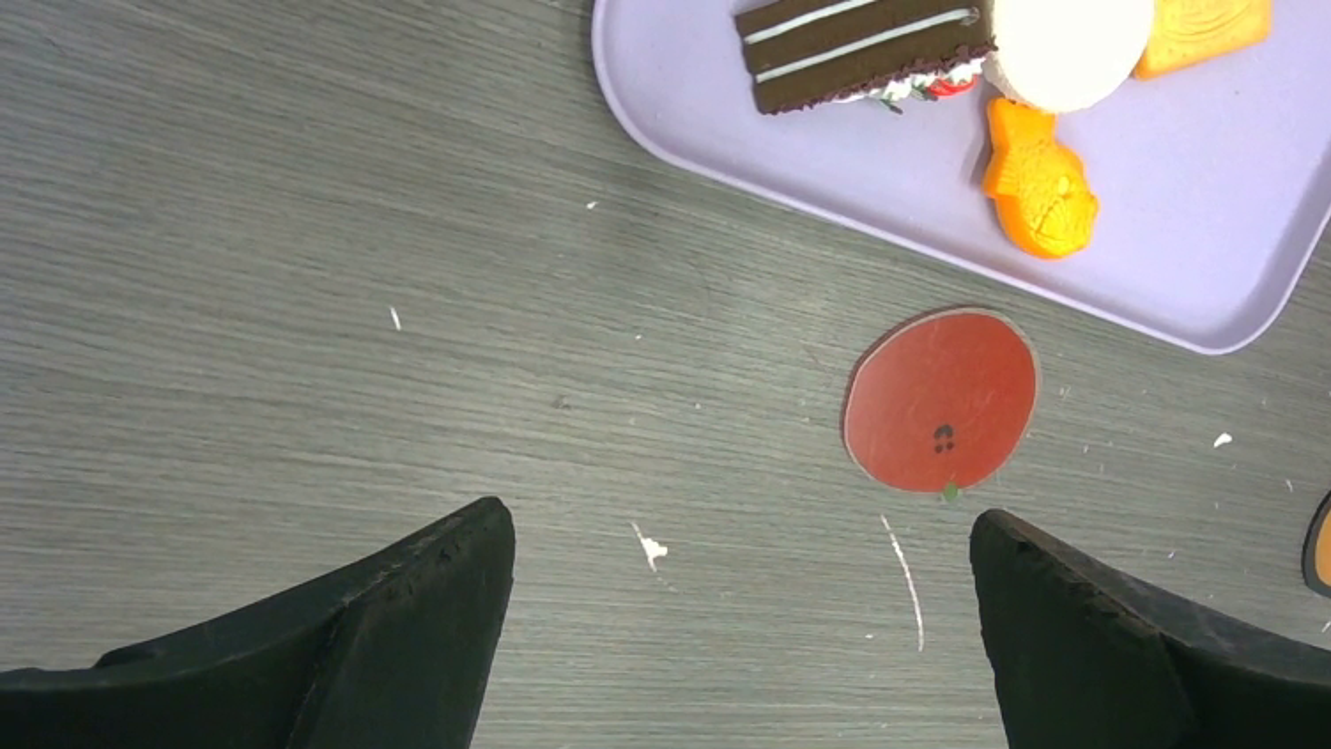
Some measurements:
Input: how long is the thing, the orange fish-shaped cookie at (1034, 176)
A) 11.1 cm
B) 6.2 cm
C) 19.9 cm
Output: B
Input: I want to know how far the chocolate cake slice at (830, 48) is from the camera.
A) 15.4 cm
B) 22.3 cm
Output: B
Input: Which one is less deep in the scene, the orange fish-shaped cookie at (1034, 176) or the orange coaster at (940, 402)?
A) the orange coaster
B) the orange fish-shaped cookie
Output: B
